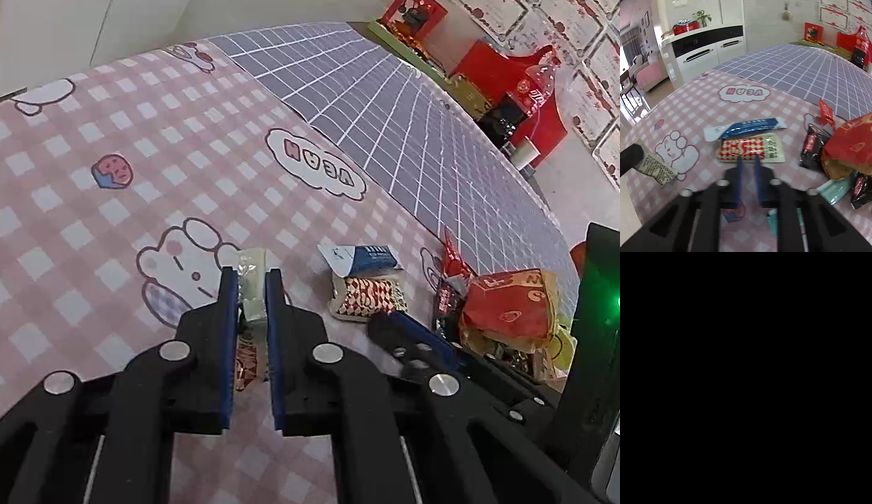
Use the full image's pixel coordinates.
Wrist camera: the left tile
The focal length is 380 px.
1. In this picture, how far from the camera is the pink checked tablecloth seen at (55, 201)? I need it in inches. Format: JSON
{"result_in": 5.6}
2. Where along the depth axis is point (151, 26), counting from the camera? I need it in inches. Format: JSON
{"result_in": 47.5}
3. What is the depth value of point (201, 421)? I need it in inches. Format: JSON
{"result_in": 2.7}
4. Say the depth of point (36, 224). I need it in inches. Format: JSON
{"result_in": 5.2}
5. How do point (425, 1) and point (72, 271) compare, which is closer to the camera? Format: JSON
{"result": "point (72, 271)"}
